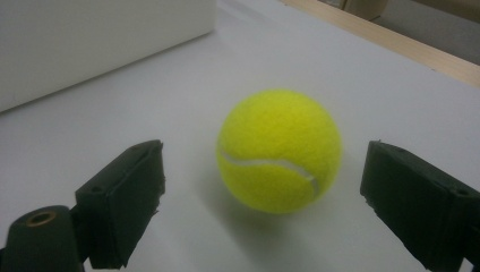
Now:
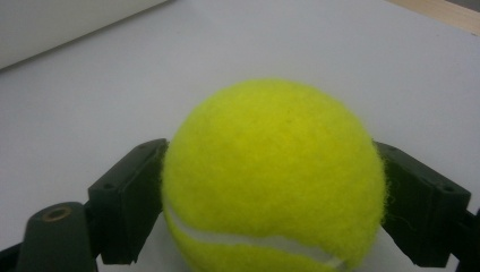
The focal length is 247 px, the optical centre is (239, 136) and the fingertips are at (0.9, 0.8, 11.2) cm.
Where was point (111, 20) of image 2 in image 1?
[161, 49]
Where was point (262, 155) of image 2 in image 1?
[276, 122]
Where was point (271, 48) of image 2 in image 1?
[281, 71]
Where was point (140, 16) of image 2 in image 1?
[182, 46]
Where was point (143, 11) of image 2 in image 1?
[183, 42]
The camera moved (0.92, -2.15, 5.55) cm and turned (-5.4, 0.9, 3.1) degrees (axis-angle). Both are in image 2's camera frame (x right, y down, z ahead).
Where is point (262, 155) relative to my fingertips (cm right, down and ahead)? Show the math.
In image 1: (276, 122)
Lens distortion: small
Corrected for the turn = (276, 122) rotated by (5.4, -0.9, -3.1) degrees = (271, 97)
Parallax in y = 97 − 155 = -58 px
Pixels from centre = 97 − 136 = -39 px
Depth = (focal length × move down − pixels from centre × move ahead) / parallax = (247 × (-2.15) − (-39) × 5.55) / (-58) = (-531.05 − (-216.45)) / (-58) = -314.6 / (-58) = 5.4 cm
Right of the camera = (x − centre x) × depth / focal length = (262 − 239) × 5.4 / 247 = 0.5 cm
Down from the camera = (y − centre y) × depth / focal length = (155 − 136) × 5.4 / 247 = 0.4 cm
Offset = (right, down, depth) − fingertips = (0.5, 0.4, 5.4) − (0.9, 0.8, 11.2) = (-0.4, -0.4, -5.8) cm
Would the fingertips close on that exact spot? no
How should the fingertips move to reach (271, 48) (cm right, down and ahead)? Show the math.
In image 1: (281, 71)
Lens distortion: small
Corrected for the turn = (281, 71) rotated by (5.4, -0.9, -3.1) degrees = (274, 43)
Parallax in y = 43 − 48 = -5 px, too small to triangulate
Depth by eye ≈ 17.6 cm
Right of the camera = (x − centre x) × depth / focal length = (271 − 239) × 17.6 / 247 = 2.3 cm
Down from the camera = (y − centre y) × depth / focal length = (48 − 136) × 17.6 / 247 = -6.3 cm
Offset = (right, down, depth) − fingertips = (2.3, -6.3, 17.6) − (0.9, 0.8, 11.2) = (1.4, -7.1, 6.4) cm
Would the fingertips close on that exact spot? no
